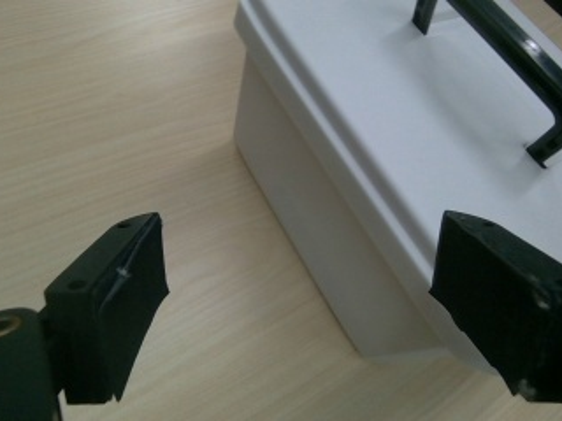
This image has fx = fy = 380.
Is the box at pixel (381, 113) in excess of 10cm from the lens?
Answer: Yes.
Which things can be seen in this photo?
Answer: A white box-like object with a dark handle, a light wood-grain surface and the dark jaws of a gripper are in view.
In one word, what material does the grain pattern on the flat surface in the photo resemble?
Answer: Wood
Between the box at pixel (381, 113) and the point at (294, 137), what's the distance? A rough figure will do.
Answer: 6cm.
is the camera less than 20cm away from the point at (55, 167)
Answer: No.
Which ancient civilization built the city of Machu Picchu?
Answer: The Inca
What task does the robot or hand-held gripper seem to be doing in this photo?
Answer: It seems to be approaching a white object with a handle, perhaps to grasp or open it.
